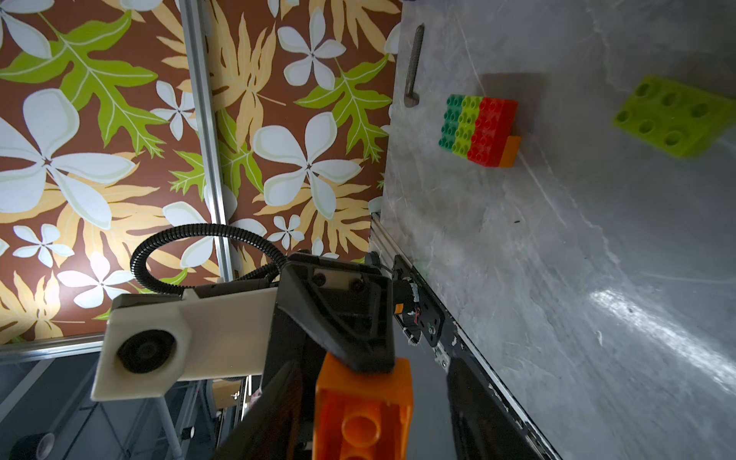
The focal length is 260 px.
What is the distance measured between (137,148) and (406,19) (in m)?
0.612

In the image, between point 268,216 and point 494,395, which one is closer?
point 494,395

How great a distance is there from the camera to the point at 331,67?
595 millimetres

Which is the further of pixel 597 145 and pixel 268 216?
pixel 268 216

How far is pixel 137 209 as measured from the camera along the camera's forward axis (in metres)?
0.590

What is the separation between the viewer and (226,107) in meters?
0.565

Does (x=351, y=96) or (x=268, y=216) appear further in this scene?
(x=268, y=216)

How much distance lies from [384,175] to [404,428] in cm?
68.9

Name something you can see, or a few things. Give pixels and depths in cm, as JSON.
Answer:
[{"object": "half-built block", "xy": [480, 129], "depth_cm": 28.7}]

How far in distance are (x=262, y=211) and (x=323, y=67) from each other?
358 mm

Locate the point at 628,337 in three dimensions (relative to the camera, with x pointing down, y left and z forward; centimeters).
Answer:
(7.8, -20.4, 20.0)

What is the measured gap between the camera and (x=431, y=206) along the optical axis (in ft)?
1.516

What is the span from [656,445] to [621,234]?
0.144m

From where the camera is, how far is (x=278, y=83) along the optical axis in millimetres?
576

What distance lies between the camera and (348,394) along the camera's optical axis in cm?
8.4

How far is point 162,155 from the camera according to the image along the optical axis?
0.563m

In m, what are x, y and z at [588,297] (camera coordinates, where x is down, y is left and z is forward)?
(0.056, -0.195, 0.226)

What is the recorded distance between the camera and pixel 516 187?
11.47 inches
